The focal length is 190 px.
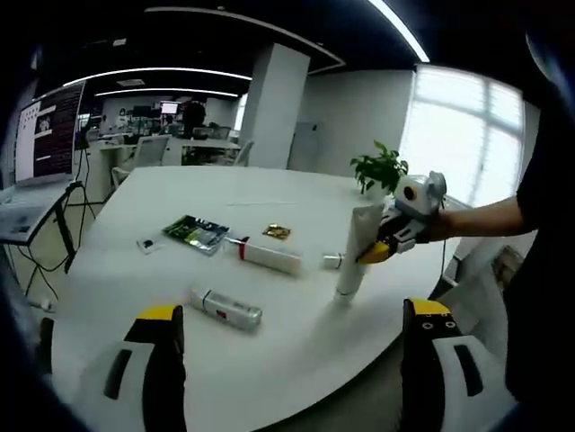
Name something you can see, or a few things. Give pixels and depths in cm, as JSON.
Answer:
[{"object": "tabletop", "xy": [269, 333], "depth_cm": 23.6}]

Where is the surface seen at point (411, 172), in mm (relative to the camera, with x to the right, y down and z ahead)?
(1613, -584, 2164)

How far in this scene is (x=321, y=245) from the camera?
50.0 cm

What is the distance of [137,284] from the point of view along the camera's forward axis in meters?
0.232

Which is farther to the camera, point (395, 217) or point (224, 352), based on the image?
point (395, 217)

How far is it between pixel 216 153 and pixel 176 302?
3597 mm

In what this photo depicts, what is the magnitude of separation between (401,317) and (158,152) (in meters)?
2.099

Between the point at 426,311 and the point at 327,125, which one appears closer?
the point at 426,311

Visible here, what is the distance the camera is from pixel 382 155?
3.418ft

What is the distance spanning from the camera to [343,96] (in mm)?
2926

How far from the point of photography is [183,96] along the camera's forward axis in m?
4.617

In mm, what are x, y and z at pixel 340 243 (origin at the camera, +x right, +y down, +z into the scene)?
(139, 79, 530)

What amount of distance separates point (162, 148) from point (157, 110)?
4304mm

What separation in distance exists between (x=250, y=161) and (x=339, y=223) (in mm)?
2636

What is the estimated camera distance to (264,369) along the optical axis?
0.595 feet

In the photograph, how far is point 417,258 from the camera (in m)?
0.523

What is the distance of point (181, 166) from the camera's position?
0.946m

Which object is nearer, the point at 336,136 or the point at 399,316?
the point at 399,316
